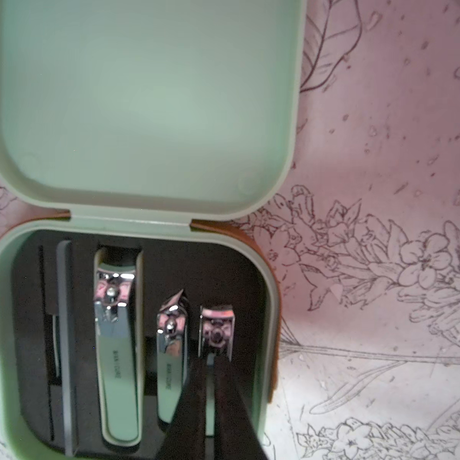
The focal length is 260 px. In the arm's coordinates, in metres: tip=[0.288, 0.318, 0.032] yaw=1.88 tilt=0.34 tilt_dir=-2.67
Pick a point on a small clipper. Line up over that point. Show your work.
Small clipper: at (216, 326)
Where the gripper would land: (210, 371)
Offset right in the picture ≈ 0.001 m
Offset up in the picture ≈ 0.014 m
Picture right, in the arm's axes = (cos(yaw), sin(yaw)) = (cos(1.88), sin(1.88)) = (-0.304, 0.953)
Picture up, in the arm's axes = (-sin(yaw), cos(yaw)) = (-0.953, -0.304)
Move = offset right * picture right + offset up * picture up = 0.001 * (-0.304, 0.953) + 0.014 * (-0.953, -0.304) = (-0.014, -0.003) m
New position = tip + move = (0.288, 0.318) + (-0.014, -0.003) = (0.274, 0.315) m
Length of the move = sqrt((-0.014)^2 + (-0.003)^2) = 0.014 m
Lined up to begin with (within 0.02 m)? 0.014 < 0.02, so yes
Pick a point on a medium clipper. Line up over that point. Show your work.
Medium clipper: at (170, 350)
Where the gripper would land: (210, 371)
Offset right in the picture ≈ -0.016 m
Offset up in the picture ≈ 0.003 m
Picture right, in the arm's axes = (cos(yaw), sin(yaw)) = (cos(1.88), sin(1.88)) = (-0.304, 0.953)
Picture up, in the arm's axes = (-sin(yaw), cos(yaw)) = (-0.953, -0.304)
Move = offset right * picture right + offset up * picture up = -0.016 * (-0.304, 0.953) + 0.003 * (-0.953, -0.304) = (0.002, -0.016) m
New position = tip + move = (0.288, 0.318) + (0.002, -0.016) = (0.290, 0.302) m
Length of the move = sqrt(0.002^2 + (-0.016)^2) = 0.016 m
Lined up to begin with (within 0.02 m)? 0.016 < 0.02, so yes
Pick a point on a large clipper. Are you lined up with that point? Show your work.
Large clipper: at (118, 359)
Where the gripper would land: (210, 371)
Offset right in the picture ≈ -0.037 m
Offset up in the picture ≈ -0.001 m
Picture right, in the arm's axes = (cos(yaw), sin(yaw)) = (cos(1.88), sin(1.88)) = (-0.304, 0.953)
Picture up, in the arm's axes = (-sin(yaw), cos(yaw)) = (-0.953, -0.304)
Move = offset right * picture right + offset up * picture up = -0.037 * (-0.304, 0.953) + (-0.001) * (-0.953, -0.304) = (0.012, -0.035) m
New position = tip + move = (0.288, 0.318) + (0.012, -0.035) = (0.300, 0.283) m
Length of the move = sqrt(0.012^2 + (-0.035)^2) = 0.037 m
Lined up (within 0.02 m)? 0.037 >= 0.02, so no
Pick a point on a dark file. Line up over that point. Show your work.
Dark file: at (66, 338)
Where the gripper would land: (210, 371)
Offset right in the picture ≈ -0.059 m
Offset up in the picture ≈ 0.005 m
Picture right, in the arm's axes = (cos(yaw), sin(yaw)) = (cos(1.88), sin(1.88)) = (-0.304, 0.953)
Picture up, in the arm's axes = (-sin(yaw), cos(yaw)) = (-0.953, -0.304)
Move = offset right * picture right + offset up * picture up = -0.059 * (-0.304, 0.953) + 0.005 * (-0.953, -0.304) = (0.013, -0.058) m
New position = tip + move = (0.288, 0.318) + (0.013, -0.058) = (0.301, 0.260) m
Length of the move = sqrt(0.013^2 + (-0.058)^2) = 0.059 m
Lined up to begin with (within 0.02 m)? 0.059 >= 0.02, so no
